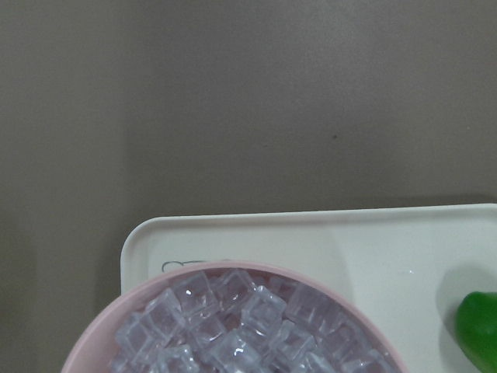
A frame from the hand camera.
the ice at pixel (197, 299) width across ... 0.021 metres.
